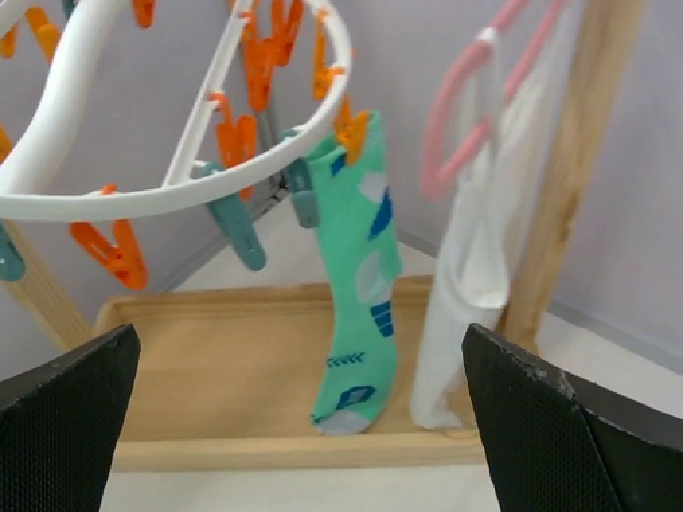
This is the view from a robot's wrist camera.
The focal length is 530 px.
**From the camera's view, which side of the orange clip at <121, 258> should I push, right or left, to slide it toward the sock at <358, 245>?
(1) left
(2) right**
1

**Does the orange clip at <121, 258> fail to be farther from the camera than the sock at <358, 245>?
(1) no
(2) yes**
2

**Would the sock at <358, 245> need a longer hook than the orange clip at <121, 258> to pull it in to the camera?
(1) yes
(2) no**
1

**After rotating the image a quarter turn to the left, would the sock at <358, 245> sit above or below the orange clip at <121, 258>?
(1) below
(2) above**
2

